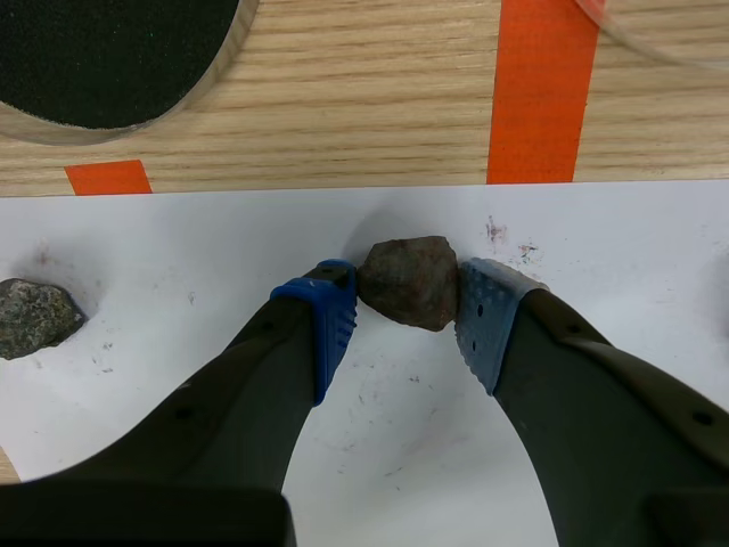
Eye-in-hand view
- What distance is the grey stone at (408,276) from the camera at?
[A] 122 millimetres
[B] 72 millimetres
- [A] 122 millimetres
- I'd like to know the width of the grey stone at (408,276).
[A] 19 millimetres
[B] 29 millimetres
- [B] 29 millimetres
